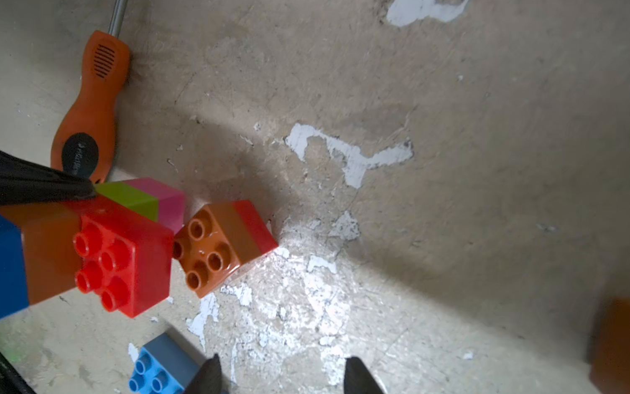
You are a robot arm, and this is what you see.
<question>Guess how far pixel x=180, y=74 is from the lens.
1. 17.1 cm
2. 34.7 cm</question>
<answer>1</answer>
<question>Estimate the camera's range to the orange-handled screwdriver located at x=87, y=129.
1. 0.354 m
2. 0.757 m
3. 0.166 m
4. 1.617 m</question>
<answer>3</answer>
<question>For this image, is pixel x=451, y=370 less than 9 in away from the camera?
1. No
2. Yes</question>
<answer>2</answer>
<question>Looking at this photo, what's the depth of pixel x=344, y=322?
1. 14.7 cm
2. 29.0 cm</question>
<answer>1</answer>
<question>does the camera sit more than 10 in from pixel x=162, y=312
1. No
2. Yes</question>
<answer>1</answer>
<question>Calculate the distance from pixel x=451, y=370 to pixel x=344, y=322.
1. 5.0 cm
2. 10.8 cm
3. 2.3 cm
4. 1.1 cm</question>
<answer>1</answer>
